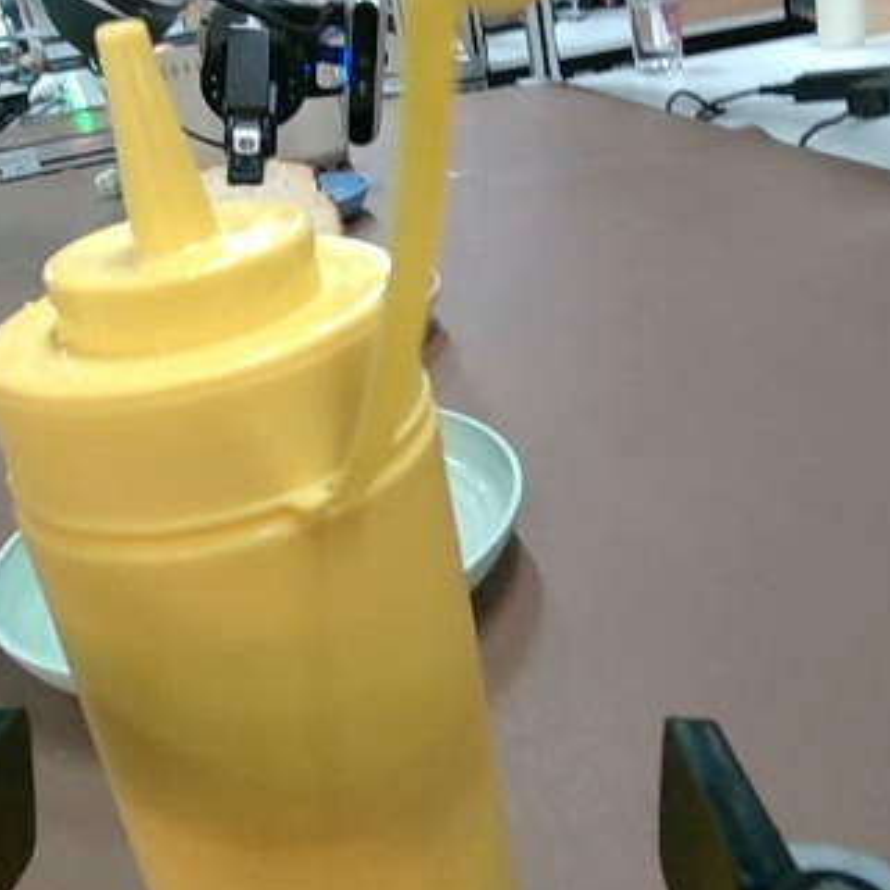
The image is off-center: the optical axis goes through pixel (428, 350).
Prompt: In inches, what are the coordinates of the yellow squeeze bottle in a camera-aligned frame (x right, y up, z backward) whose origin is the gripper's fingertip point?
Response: (-0.6, 2.0, 1.5)

